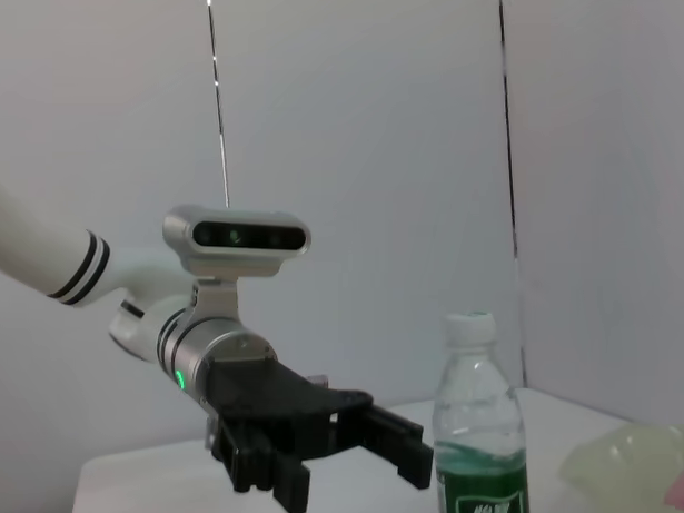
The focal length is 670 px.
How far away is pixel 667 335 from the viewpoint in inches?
27.44

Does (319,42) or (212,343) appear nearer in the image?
(212,343)

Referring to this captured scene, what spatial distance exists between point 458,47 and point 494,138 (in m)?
0.133

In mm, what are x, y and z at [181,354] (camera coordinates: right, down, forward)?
(-94, 58, 398)

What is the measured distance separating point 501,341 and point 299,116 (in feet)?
1.368

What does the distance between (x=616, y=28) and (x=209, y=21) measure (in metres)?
0.470

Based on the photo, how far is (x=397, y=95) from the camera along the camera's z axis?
0.899 metres

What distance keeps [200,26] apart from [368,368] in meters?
0.486

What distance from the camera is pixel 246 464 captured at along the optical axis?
0.290 meters

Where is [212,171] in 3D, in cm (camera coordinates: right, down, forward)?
(-16.0, -10.5, 83.8)

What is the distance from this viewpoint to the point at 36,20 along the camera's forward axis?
0.781m

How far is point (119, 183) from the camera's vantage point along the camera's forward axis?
0.810 m

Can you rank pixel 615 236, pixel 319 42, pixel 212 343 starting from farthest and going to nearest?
1. pixel 319 42
2. pixel 615 236
3. pixel 212 343

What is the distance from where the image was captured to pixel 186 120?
0.827 meters

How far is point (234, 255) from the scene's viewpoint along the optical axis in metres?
0.382

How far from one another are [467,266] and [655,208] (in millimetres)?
288

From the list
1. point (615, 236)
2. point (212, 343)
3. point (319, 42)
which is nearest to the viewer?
point (212, 343)

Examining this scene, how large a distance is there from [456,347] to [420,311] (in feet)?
1.612

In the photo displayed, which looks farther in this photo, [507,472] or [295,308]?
[295,308]

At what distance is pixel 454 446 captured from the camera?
42.1cm

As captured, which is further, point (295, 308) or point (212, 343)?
point (295, 308)

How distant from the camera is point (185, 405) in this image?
2.757 ft

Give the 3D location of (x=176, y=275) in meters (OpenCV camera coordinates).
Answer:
(-0.123, 0.014, 0.501)
